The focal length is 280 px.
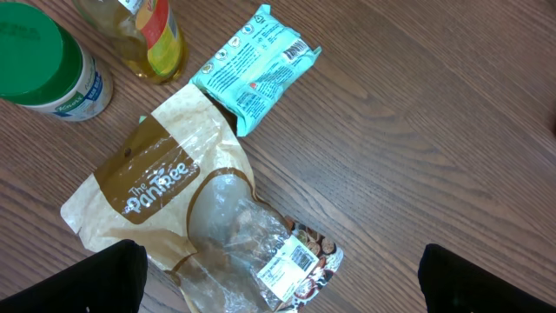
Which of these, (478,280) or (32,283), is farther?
(32,283)

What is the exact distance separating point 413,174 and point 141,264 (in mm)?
292

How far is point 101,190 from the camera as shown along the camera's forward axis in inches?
8.69

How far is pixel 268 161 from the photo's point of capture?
0.291 metres

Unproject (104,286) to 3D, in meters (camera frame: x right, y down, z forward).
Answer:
(-0.048, 0.036, 0.078)

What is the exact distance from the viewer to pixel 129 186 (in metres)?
0.221

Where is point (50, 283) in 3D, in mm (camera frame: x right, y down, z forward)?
(-52, 29, 64)

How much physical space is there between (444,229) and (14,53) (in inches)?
16.13

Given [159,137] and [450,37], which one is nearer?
[159,137]

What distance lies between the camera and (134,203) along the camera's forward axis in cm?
22.2

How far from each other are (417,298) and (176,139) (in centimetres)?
29.4

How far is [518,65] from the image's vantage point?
0.346m

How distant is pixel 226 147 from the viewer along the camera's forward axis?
0.245m

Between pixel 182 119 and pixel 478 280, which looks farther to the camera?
pixel 182 119

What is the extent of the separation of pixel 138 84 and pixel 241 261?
0.198 m

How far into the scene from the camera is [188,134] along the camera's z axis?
0.783 feet

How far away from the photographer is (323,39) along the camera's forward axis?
31.3 centimetres
